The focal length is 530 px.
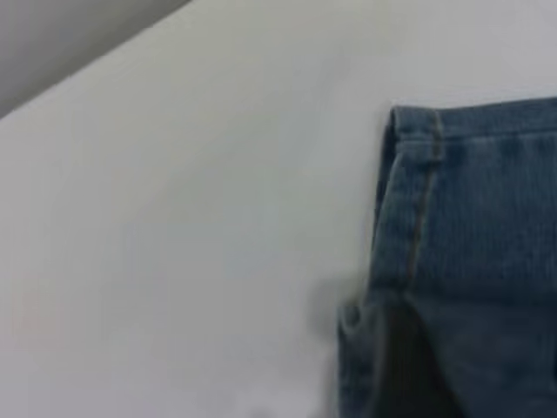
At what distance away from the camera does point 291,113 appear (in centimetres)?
26.4

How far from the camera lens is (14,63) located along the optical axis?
388 mm

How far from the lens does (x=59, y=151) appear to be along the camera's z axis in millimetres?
297

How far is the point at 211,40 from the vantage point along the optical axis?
0.29 meters

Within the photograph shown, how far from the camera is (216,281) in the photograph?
0.25m

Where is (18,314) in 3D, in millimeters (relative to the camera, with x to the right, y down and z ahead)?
(-132, 50, 268)

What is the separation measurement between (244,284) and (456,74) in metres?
0.14

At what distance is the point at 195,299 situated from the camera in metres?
0.25

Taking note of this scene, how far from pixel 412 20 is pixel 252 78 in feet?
0.27

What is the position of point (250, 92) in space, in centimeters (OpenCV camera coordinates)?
(-1.8, -6.3, 27.4)

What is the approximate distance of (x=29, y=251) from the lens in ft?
0.92

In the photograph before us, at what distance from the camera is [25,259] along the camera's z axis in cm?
27.8

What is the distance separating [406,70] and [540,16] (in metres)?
0.06

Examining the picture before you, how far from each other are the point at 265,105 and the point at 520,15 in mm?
126

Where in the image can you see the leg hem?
[419, 124]
